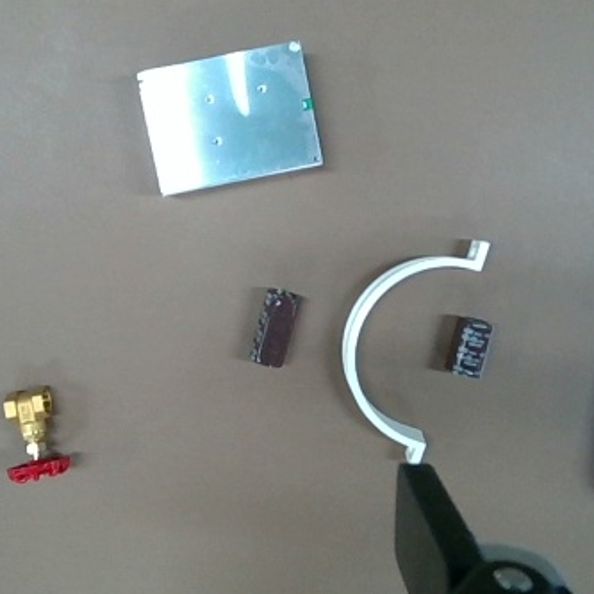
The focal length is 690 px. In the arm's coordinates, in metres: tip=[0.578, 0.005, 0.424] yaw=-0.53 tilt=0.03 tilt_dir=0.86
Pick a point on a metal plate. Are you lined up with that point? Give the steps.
Metal plate: pixel (232, 120)
Spot straight below the gripper: (221, 284)
Offset right in the picture: about 0.012 m
Offset up in the picture: about 0.134 m
Picture right, in the arm's axes = (cos(yaw), sin(yaw)) = (cos(-0.53), sin(-0.53)) = (0.863, -0.506)
Picture up, in the arm's axes = (-sin(yaw), cos(yaw)) = (0.506, 0.863)
Move = offset right * picture right + offset up * picture up = 0.012 * (0.863, -0.506) + 0.134 * (0.506, 0.863) = (0.078, 0.110) m
New position = tip + move = (0.578, 0.005) + (0.078, 0.110) = (0.656, 0.115) m
Length of the move = sqrt(0.078^2 + 0.110^2) = 0.135 m
Lined up (within 0.02 m)? 0.135 >= 0.02, so no
